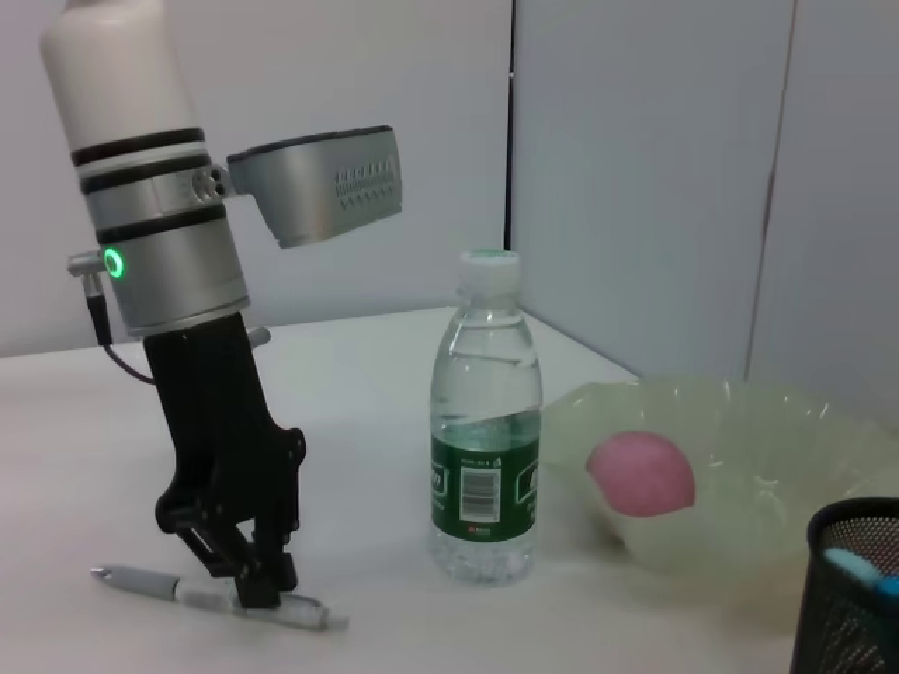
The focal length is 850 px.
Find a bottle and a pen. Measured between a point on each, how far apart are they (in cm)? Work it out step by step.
Bottle: at (485, 450), depth ≈ 43.9 cm
Pen: at (142, 579), depth ≈ 45.9 cm
Gap across the image ≈ 19.6 cm
Depth gap = 45.9 - 43.9 = 2.0 cm
Total distance = √(gap across the image² + depth gap²) = √(19.6² + 2.0²) = 19.7 cm
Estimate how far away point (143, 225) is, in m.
0.353
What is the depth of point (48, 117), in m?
0.787
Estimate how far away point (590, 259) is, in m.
0.830
